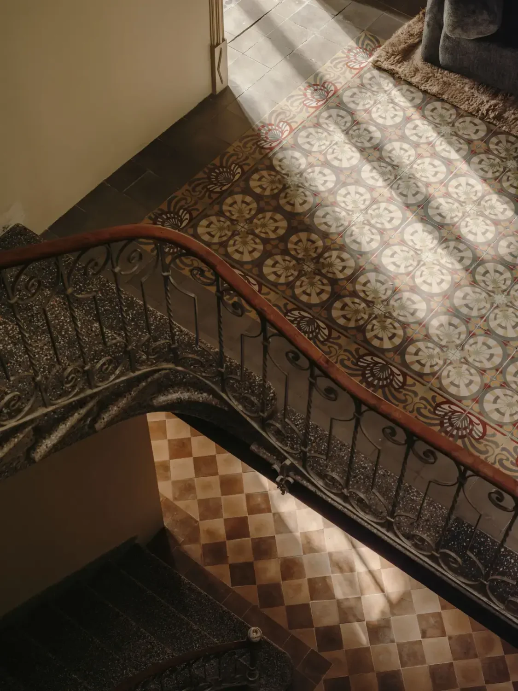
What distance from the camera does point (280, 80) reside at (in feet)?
19.1

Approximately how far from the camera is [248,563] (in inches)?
239

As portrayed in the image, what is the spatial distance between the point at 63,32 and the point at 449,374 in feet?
9.55

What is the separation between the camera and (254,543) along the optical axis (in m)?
6.11

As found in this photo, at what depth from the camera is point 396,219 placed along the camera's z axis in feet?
16.5

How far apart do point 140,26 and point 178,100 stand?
29.9 inches

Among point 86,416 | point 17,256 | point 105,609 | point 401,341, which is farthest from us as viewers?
point 105,609

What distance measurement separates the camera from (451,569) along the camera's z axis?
3.23 meters

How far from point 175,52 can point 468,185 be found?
219 cm

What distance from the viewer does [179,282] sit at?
4.70 m

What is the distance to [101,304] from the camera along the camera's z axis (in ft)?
12.3

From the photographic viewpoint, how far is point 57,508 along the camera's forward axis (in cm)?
488

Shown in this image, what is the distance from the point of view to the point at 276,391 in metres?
4.09

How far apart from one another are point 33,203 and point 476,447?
3.03 m

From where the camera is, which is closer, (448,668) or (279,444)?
(279,444)

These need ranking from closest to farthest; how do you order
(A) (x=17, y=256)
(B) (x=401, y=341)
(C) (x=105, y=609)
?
(A) (x=17, y=256)
(B) (x=401, y=341)
(C) (x=105, y=609)

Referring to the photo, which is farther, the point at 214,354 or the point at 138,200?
the point at 138,200

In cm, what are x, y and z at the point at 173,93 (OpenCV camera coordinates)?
(-61, -178, 539)

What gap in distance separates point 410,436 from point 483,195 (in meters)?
3.00

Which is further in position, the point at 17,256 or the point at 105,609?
the point at 105,609

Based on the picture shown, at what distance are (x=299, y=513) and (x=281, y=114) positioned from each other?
3.14 metres

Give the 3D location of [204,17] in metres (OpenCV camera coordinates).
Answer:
(-0.38, -2.26, 5.24)

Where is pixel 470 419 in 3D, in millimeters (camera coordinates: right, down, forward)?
(1152, 405, 4148)
